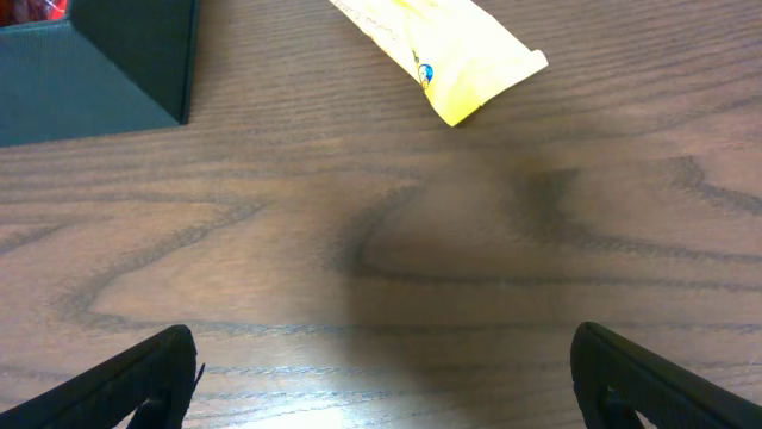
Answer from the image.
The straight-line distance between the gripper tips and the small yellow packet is 150 millimeters.
